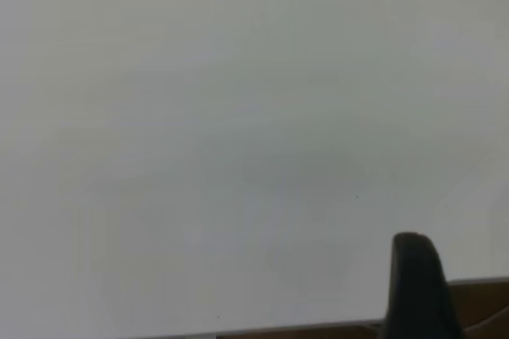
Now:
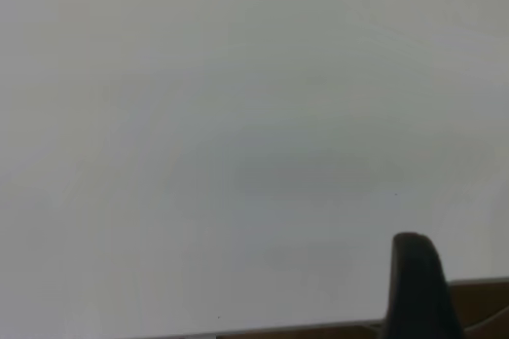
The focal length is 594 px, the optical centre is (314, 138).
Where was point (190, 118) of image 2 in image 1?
[189, 118]
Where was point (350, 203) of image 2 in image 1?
[349, 203]
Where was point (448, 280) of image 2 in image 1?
[447, 279]
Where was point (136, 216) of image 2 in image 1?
[135, 216]
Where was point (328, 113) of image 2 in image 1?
[327, 113]
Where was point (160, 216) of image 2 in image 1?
[158, 216]
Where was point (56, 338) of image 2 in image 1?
[55, 338]
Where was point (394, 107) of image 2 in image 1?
[394, 107]
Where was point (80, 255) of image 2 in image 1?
[78, 255]
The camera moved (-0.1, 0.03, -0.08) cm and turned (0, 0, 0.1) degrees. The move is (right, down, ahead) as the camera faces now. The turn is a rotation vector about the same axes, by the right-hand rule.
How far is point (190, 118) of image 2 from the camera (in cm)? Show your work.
Same point in image 1: (189, 118)
Lens distortion: small
With the camera's turn undone = (189, 118) rotated by (0, 0, -0.1) degrees = (189, 118)
Disparity in x = 189 - 190 = -1 px, too small to triangulate
Estimated depth ≈ 52.5 cm
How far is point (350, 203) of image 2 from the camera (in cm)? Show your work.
Same point in image 1: (349, 203)
Lens distortion: small
With the camera's turn undone = (349, 203) rotated by (0, 0, -0.1) degrees = (349, 203)
Disparity in x = 349 - 350 = -1 px, too small to triangulate
Estimated depth ≈ 49.1 cm
